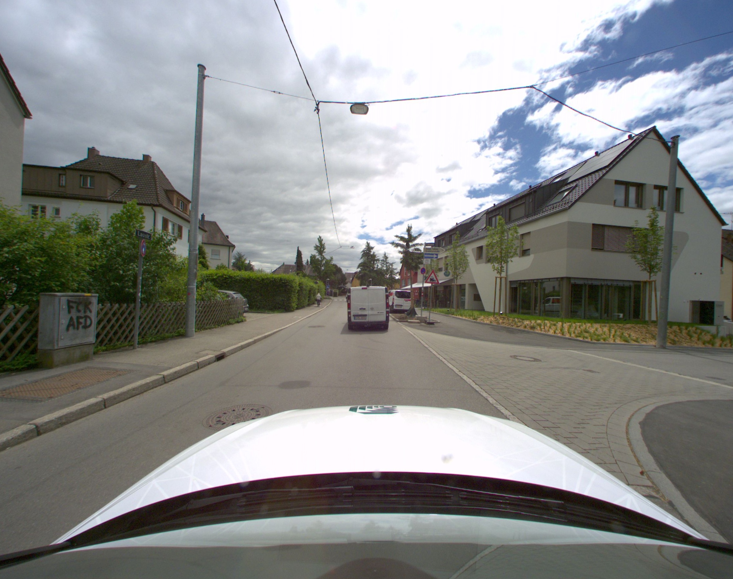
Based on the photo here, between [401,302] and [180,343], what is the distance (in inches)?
679

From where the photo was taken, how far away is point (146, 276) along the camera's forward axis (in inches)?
303

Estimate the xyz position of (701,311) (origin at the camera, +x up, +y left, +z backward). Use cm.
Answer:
(-132, -2034, -1749)

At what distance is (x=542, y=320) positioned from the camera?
49.4 feet

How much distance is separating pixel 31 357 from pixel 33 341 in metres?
0.30

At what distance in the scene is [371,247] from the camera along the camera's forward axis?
65.8 meters

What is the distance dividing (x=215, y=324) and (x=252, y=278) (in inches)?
373

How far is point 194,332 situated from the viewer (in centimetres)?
936

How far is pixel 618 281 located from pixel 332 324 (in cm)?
1885

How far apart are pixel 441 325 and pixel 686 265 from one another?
62.2 ft

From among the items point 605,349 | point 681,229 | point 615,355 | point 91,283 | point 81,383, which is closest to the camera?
point 81,383

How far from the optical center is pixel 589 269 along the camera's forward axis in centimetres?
1846

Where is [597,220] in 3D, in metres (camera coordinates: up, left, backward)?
(4.36, -14.75, -18.62)

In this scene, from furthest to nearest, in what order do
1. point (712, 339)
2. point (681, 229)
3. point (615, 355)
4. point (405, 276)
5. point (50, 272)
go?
point (405, 276) → point (681, 229) → point (712, 339) → point (615, 355) → point (50, 272)

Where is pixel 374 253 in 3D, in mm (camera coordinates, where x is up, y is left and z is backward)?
(8645, -2039, -71348)

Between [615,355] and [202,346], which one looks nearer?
[202,346]

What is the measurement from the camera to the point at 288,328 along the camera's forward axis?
532 inches

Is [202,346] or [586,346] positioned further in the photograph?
[586,346]

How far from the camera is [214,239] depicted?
42805 millimetres

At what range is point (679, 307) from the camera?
64.6 feet

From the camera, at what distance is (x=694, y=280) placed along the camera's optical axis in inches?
784

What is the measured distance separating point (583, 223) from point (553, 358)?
14.4m

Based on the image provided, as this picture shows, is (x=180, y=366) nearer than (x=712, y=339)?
Yes
